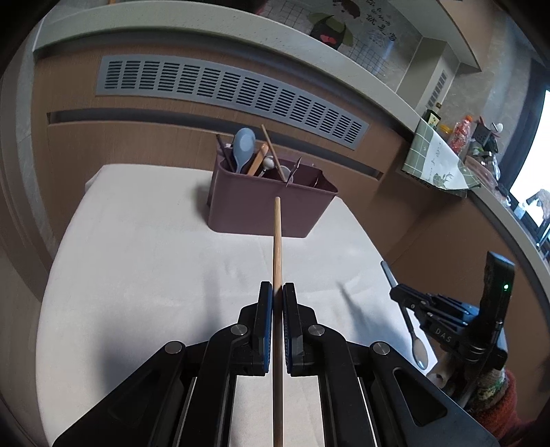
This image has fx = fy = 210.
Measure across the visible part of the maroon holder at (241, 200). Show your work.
Actual size ≈ 10.3 cm
Opposite edges: (268, 235), (275, 170)
Apparent size = sqrt((275 - 268)^2 + (235 - 170)^2) = 65 px
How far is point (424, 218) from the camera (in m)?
0.772
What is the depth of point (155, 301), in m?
0.196
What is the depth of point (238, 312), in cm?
22.9
